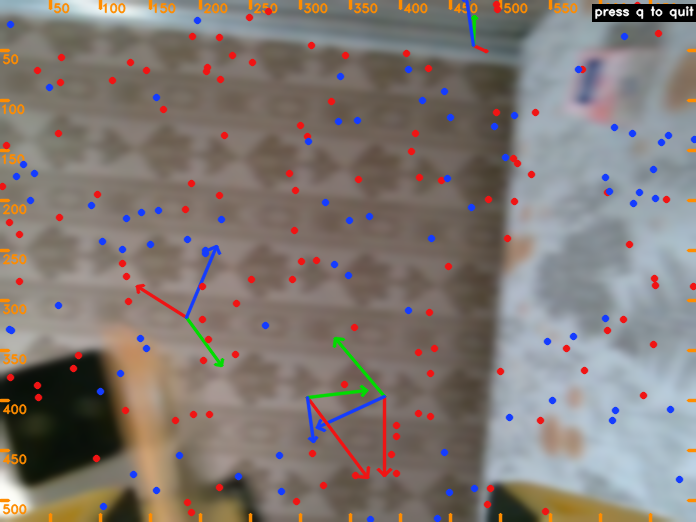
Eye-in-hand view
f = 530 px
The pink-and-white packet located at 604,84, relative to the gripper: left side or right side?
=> Right
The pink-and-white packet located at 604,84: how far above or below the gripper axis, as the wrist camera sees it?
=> 5.7 cm up
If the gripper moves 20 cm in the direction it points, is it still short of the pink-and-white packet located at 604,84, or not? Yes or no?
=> Yes
